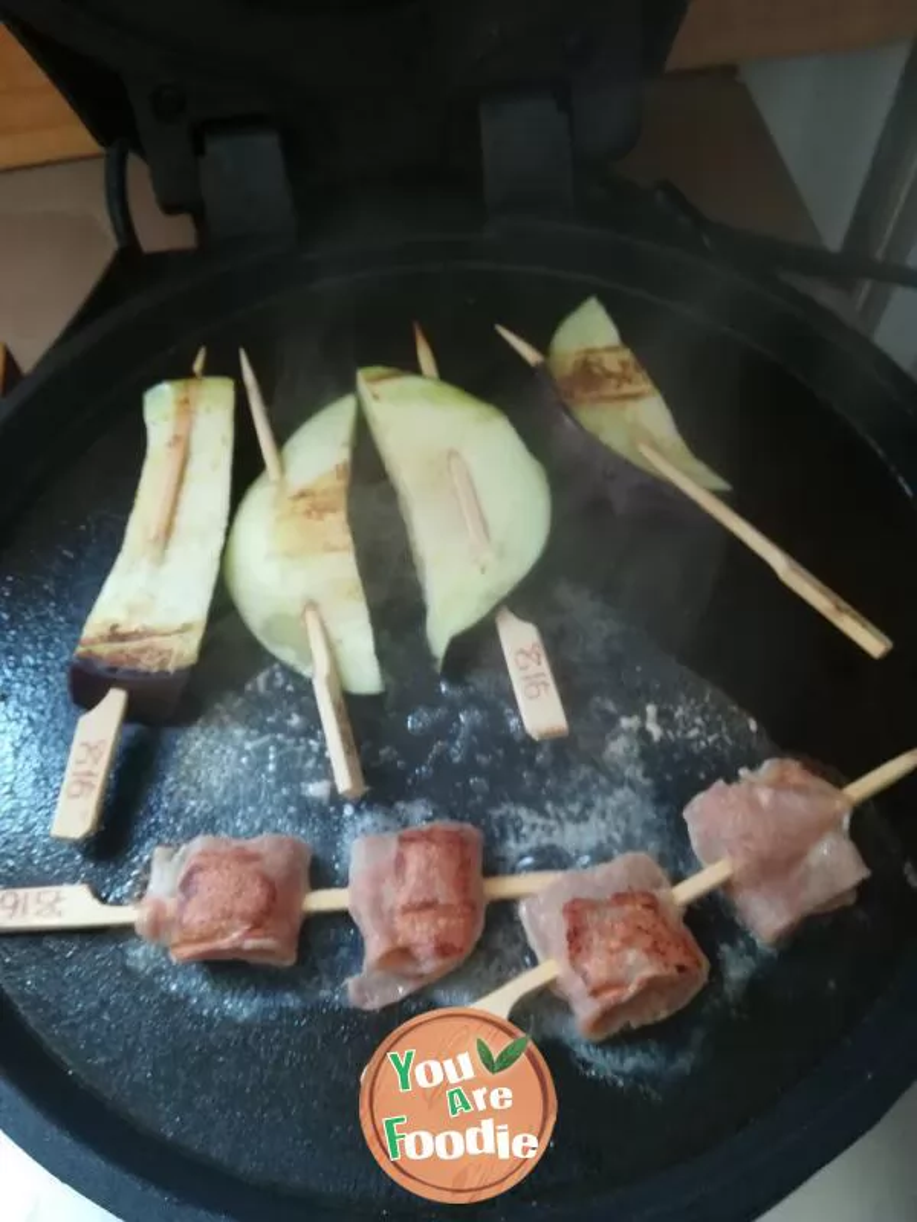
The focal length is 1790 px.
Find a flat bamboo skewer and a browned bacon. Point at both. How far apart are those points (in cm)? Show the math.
Flat bamboo skewer: pixel (115, 701), depth: about 49.2 cm
Browned bacon: pixel (414, 908), depth: about 45.0 cm
Difference in the image plane: about 9.7 cm
Depth difference = 49.2 - 45.0 = 4.2 cm
Straight-line distance = sqrt(difference in the image plane^2 + depth difference^2) = sqrt(9.7^2 + 4.2^2) = 10.6 cm
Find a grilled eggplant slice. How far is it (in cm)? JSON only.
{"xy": [162, 555], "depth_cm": 52.1}
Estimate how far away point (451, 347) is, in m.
0.570
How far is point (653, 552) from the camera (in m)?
0.521
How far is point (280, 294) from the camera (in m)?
0.571
